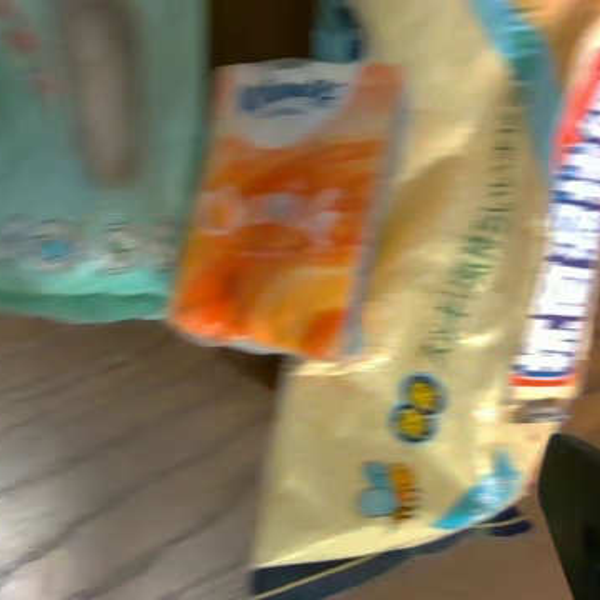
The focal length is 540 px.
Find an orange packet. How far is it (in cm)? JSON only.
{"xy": [289, 217], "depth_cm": 12.7}
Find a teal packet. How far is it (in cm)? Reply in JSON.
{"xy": [55, 167], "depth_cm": 12.5}
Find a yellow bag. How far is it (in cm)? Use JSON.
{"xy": [454, 300], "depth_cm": 13.5}
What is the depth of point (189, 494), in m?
0.183
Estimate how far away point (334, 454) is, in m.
0.134
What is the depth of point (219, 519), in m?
0.187
